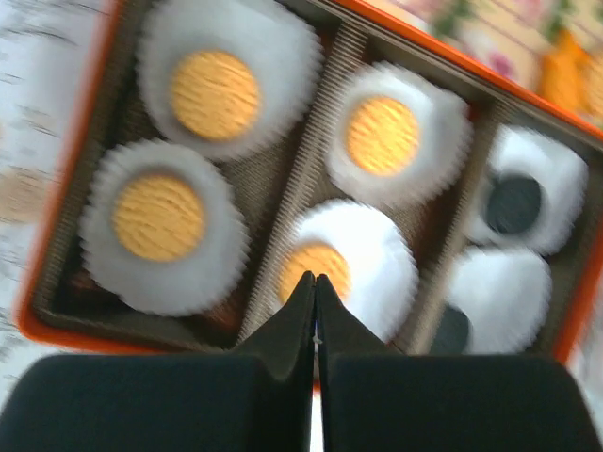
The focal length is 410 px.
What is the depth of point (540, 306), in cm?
33.0
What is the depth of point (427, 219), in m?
0.279
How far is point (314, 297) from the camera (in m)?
0.120
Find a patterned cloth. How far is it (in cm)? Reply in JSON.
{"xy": [3, 46], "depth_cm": 20.5}
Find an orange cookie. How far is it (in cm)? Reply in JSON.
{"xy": [158, 216], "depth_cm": 22.6}
